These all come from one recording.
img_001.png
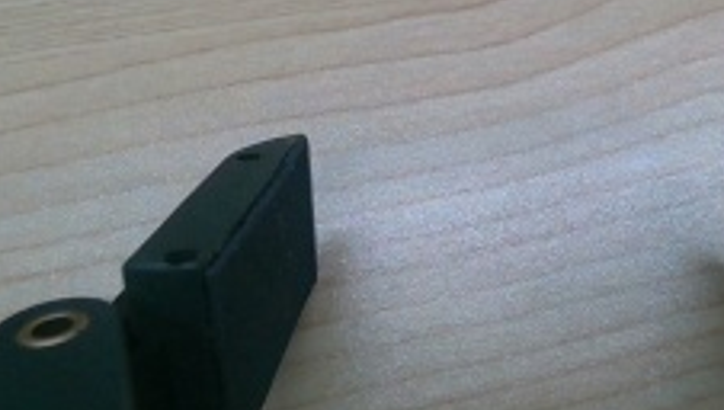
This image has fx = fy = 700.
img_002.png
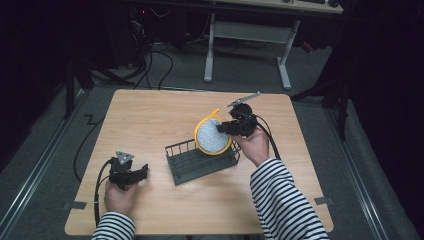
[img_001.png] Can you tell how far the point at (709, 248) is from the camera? 10.2 cm
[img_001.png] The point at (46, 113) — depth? 12.7 cm
